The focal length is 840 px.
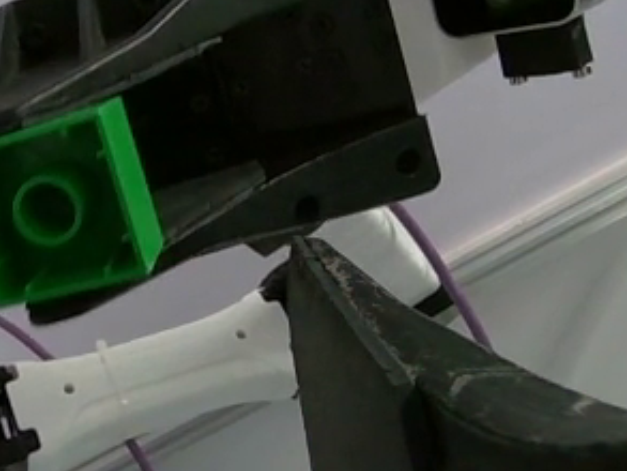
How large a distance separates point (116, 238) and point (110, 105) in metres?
0.025

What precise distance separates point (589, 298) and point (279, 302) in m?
0.574

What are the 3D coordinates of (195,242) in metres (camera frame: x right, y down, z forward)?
(-0.026, 0.002, 0.187)

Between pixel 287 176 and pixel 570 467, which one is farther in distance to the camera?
pixel 287 176

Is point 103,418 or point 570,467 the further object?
point 103,418

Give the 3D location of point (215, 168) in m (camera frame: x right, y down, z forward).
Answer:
(-0.028, -0.019, 0.235)

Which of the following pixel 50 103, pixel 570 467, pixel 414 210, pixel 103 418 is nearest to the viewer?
pixel 570 467

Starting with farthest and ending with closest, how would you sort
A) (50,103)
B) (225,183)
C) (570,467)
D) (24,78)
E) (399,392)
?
(225,183) → (24,78) → (50,103) → (399,392) → (570,467)

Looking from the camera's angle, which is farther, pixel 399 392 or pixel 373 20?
pixel 373 20

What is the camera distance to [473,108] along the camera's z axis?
2.873 ft

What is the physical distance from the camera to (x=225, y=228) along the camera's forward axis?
19.6 centimetres

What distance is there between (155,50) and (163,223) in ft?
0.125

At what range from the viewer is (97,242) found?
6.19 inches

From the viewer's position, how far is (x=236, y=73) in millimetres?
228

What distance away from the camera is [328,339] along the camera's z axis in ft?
0.381

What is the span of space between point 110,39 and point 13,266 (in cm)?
8.0

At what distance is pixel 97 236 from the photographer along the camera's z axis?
0.157m

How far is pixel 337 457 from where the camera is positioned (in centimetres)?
11.4

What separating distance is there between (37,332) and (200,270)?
0.171 m

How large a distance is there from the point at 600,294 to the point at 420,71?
2.826 feet

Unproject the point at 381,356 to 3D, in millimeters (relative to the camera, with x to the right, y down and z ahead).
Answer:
(7, 13, 94)

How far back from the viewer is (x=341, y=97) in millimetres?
236

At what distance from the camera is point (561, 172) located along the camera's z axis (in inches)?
37.07
